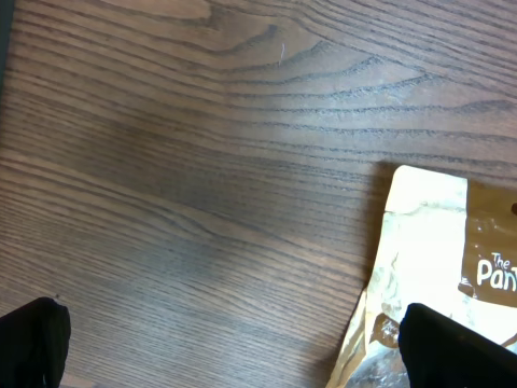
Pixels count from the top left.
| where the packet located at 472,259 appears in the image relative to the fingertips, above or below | above |
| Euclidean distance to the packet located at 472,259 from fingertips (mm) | 164 |
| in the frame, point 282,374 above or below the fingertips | below |
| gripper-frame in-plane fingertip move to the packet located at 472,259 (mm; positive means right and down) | 133, 43 |
